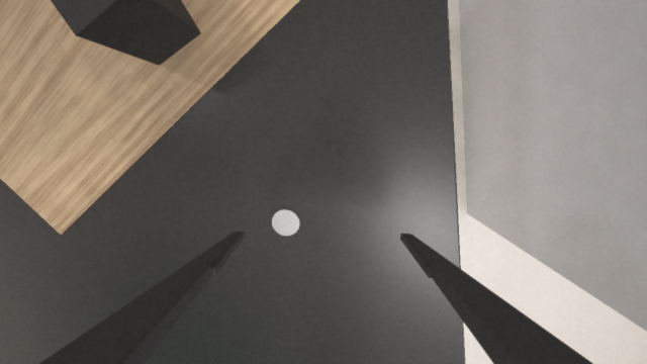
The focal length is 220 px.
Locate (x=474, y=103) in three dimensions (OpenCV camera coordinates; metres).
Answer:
(0.447, -0.232, 0.654)

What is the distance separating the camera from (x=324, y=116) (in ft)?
0.483

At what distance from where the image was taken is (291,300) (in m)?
0.183

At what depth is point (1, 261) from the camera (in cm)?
19.2

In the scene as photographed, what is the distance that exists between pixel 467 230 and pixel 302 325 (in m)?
0.830

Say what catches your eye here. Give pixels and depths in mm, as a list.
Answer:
- coin [285,221]: 164 mm

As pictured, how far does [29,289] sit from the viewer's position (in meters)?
0.197

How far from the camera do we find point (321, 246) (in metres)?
0.169

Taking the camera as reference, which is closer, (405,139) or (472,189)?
(405,139)

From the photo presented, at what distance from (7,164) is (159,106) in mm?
136

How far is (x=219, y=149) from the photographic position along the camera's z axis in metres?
0.157

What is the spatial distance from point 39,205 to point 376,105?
271 millimetres

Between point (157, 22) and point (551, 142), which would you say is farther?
point (551, 142)

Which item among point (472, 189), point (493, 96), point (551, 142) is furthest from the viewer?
point (472, 189)

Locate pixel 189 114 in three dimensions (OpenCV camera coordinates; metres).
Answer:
(-0.092, -0.046, 0.152)

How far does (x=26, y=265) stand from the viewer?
191 mm

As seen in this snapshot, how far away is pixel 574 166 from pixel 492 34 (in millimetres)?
363

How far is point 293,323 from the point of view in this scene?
0.188 metres
